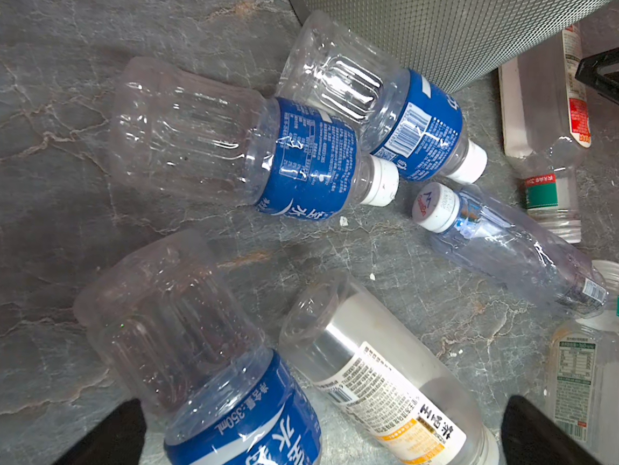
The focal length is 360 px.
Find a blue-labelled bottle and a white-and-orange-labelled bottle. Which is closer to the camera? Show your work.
Blue-labelled bottle: pixel (241, 439), depth ≈ 15.0 cm
White-and-orange-labelled bottle: pixel (392, 405), depth ≈ 19.4 cm
Comparison: 15.0 < 19.4
Closer to the camera: blue-labelled bottle
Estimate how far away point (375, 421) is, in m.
0.199
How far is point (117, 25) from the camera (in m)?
0.224
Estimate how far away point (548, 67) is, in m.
0.325
